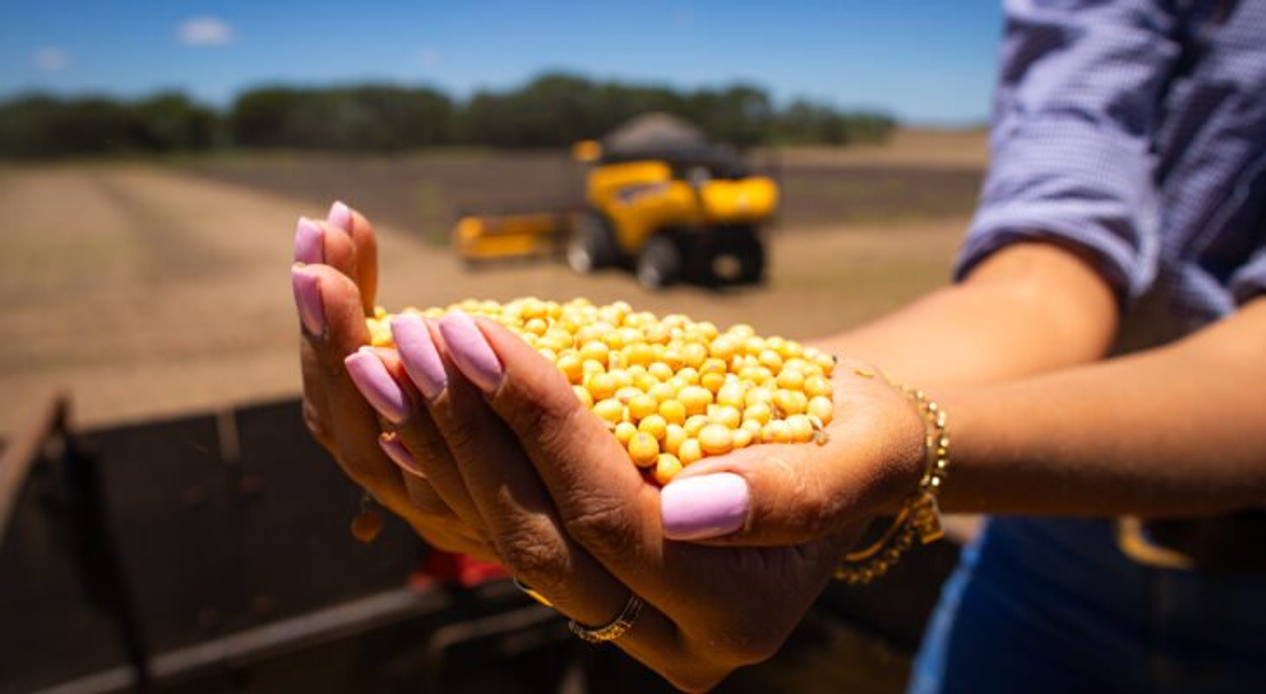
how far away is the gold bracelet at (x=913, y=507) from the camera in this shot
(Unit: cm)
32.8
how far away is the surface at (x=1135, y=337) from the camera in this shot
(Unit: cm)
46.3
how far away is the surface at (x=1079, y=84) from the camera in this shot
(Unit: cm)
45.1
